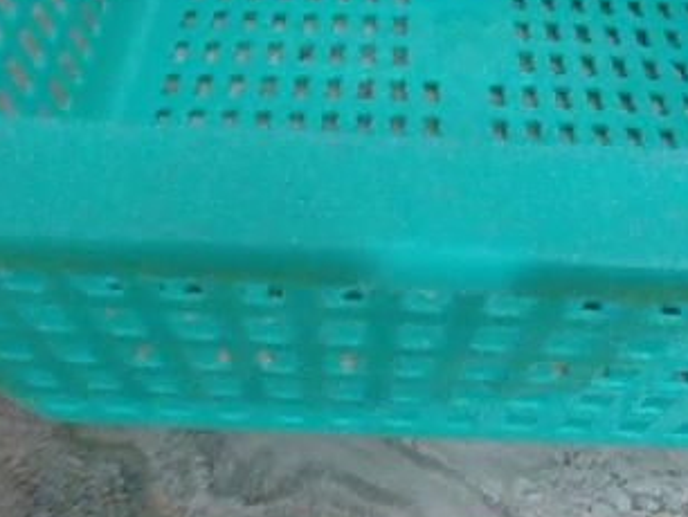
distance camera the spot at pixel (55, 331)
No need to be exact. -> The distance from the camera to the spot at pixel (55, 331) is 13 cm.
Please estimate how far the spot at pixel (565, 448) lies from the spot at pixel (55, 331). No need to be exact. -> Straight-line distance, the spot at pixel (565, 448) to the spot at pixel (55, 331): 11 cm.
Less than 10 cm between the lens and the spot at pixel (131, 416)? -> No
